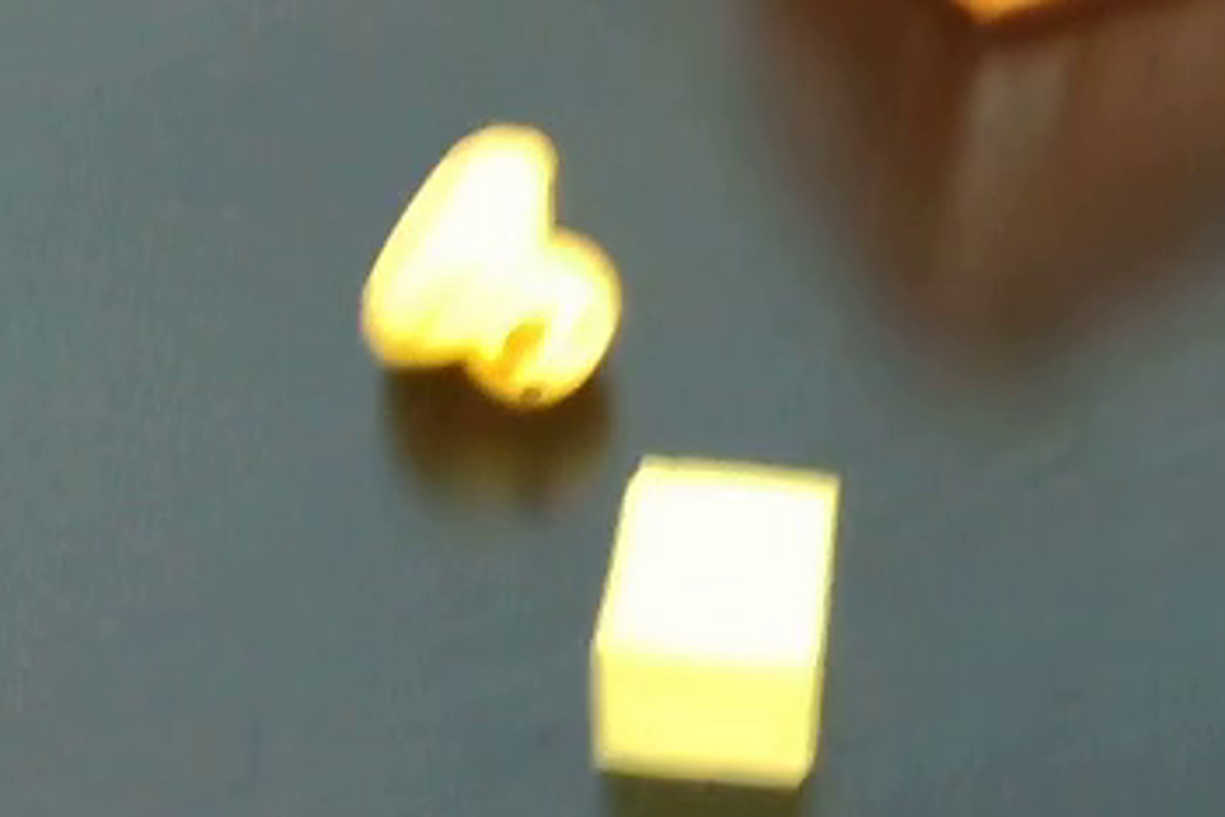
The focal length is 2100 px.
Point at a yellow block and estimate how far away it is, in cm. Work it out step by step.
Pixel: (717, 581)
Edge pixels: (698, 776), (725, 466)
Size in pixels = sqrt((725 - 698)^2 + (776 - 466)^2) = 311 px
Real size ≈ 5.5 cm
Distance = focal length * real size / size in pixels = 2100 * 5.5 / 311 = 37.1 cm
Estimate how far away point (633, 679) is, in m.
0.365
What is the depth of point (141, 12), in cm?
53.0
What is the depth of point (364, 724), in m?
0.386
